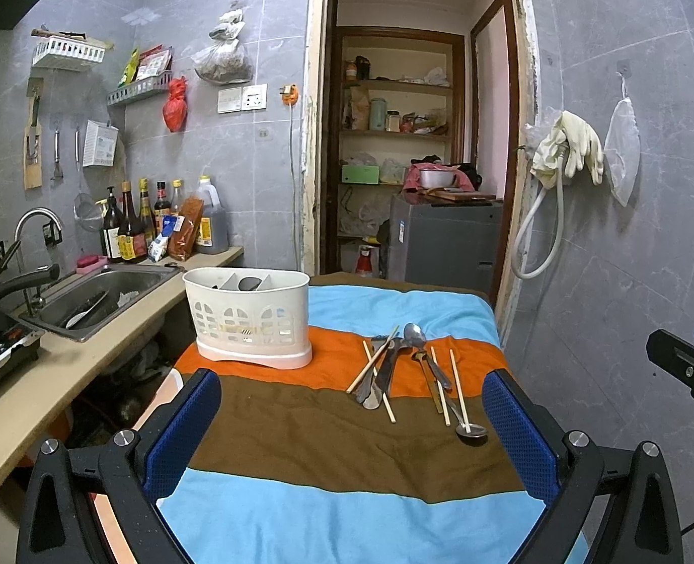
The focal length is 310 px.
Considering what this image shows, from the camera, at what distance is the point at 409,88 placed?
1.893 metres

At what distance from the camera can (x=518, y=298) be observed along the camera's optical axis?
0.996 metres

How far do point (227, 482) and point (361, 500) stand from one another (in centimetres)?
13.1

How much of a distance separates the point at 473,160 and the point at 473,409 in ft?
6.212

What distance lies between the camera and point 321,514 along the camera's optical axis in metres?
0.216

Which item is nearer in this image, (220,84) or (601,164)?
(601,164)

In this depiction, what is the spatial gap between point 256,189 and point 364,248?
1.261m

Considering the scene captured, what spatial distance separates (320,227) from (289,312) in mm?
702

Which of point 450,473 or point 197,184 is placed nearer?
point 450,473

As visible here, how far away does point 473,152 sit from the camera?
180.6 cm

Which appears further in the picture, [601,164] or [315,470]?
[601,164]

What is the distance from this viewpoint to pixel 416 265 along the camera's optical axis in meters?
1.361

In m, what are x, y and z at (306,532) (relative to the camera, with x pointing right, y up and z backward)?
(-0.035, -0.212, -0.198)

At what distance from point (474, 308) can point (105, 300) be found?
86.5 cm

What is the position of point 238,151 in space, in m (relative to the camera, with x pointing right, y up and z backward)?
(-0.354, 0.425, -0.900)

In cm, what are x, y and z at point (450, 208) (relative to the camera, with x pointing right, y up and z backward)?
(44.9, 31.9, -127.2)

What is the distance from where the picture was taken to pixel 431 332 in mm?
535

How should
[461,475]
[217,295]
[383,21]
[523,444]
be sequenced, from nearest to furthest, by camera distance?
[523,444] → [461,475] → [217,295] → [383,21]

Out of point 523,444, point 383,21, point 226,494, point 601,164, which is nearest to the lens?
point 523,444

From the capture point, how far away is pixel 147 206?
89.1cm

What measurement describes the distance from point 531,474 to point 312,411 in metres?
0.315

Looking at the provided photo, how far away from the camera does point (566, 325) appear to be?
785 mm

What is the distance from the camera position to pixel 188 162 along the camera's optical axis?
3.017 ft
